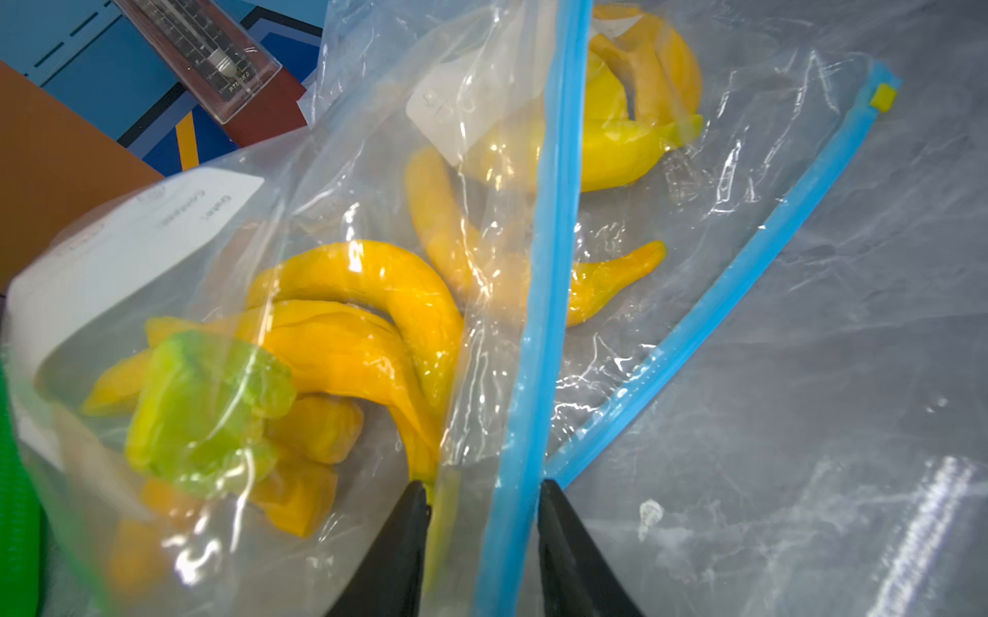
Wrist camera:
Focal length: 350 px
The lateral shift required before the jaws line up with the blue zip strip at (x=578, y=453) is 4.1 cm right.
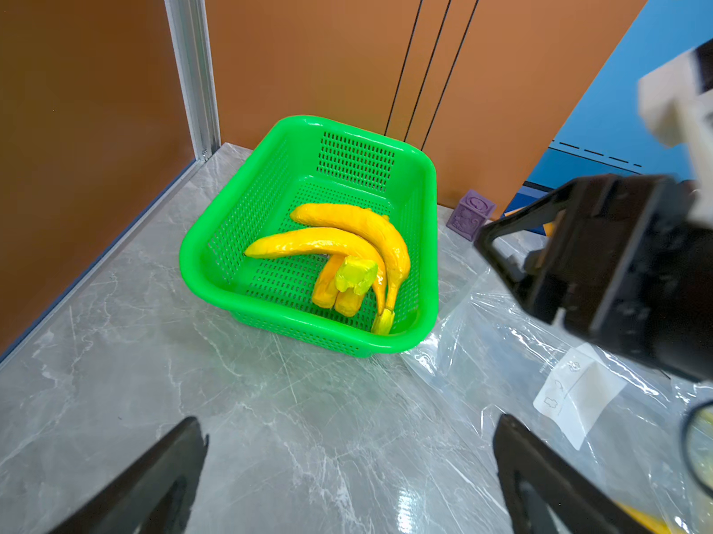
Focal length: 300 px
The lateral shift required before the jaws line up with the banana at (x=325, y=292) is 2.9 cm left.
